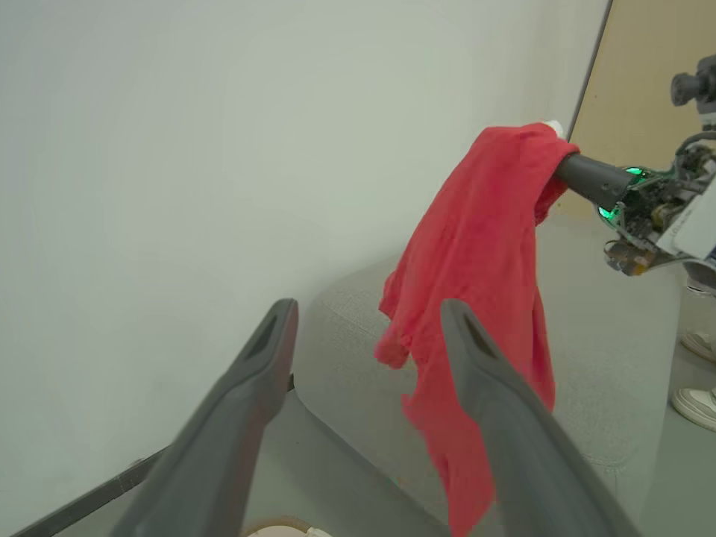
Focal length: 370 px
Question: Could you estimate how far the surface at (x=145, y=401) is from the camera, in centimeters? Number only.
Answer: 61.5

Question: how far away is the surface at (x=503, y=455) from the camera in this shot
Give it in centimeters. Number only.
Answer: 7.2

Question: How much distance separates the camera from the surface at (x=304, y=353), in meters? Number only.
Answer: 0.627

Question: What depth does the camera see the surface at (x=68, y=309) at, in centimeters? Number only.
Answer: 47.6

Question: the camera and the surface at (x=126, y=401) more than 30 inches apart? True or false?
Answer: false

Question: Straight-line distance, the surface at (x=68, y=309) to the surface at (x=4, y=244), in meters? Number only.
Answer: 0.112

